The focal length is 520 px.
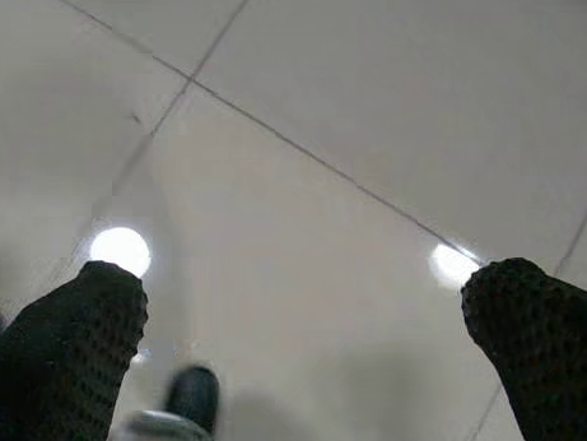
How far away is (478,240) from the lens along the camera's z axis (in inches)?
26.55

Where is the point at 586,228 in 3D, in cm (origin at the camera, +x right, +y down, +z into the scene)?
(39.3, 1.2, 70.6)

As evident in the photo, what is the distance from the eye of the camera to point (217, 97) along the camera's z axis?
65.5 centimetres

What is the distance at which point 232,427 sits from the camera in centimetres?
60.2

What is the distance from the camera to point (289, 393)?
2.021ft

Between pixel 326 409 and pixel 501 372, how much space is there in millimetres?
539

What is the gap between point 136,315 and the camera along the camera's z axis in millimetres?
96

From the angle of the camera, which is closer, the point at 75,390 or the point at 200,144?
the point at 75,390

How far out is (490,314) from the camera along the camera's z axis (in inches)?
3.86

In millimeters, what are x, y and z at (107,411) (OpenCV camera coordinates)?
(-30, 31, 81)

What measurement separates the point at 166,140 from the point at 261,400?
0.34m

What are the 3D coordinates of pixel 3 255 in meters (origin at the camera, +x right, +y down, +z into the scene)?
(-0.346, 0.042, 0.599)

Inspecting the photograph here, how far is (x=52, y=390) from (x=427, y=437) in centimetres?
63.9

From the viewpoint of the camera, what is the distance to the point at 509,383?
9.7 centimetres

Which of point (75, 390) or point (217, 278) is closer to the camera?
point (75, 390)

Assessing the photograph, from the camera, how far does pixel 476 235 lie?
675mm

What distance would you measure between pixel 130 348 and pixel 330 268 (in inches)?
21.65

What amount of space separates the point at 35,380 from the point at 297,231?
0.57 meters

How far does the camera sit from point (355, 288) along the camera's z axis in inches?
25.06

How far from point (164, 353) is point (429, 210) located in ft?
1.23
